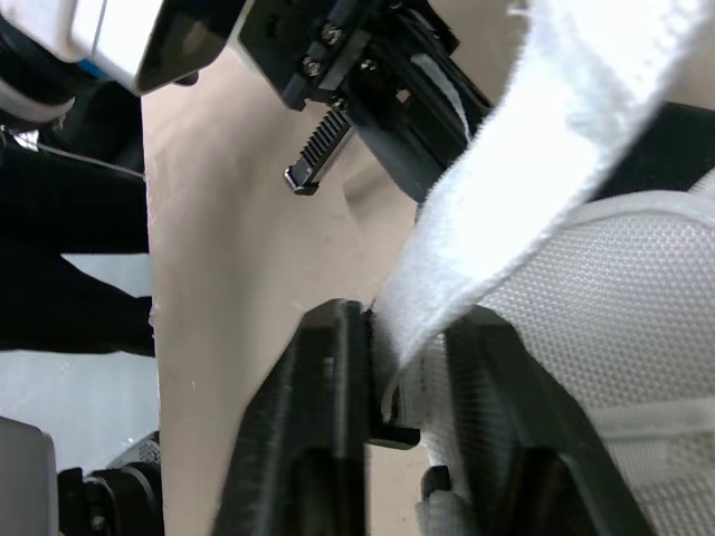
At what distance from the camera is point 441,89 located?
0.120m

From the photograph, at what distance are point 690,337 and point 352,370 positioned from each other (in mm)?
68

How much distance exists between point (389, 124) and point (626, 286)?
0.077m

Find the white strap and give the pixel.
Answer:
(524, 135)

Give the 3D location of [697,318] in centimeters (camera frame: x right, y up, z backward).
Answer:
(6.6, -0.9, -8.4)

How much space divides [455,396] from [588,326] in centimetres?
4.0

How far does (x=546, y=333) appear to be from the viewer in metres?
0.098

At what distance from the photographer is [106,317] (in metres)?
0.857

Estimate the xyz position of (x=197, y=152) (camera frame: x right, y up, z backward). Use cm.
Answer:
(-10.4, 7.5, -27.8)

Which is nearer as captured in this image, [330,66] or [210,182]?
[330,66]

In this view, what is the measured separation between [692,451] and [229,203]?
23.7cm

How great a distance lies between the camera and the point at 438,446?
80 mm

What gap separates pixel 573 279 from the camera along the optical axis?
10.0 centimetres

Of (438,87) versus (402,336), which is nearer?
(402,336)

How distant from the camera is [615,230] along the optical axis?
0.098 metres

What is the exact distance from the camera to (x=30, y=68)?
0.197 m

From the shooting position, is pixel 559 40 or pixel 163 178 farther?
pixel 163 178

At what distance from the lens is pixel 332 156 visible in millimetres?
162
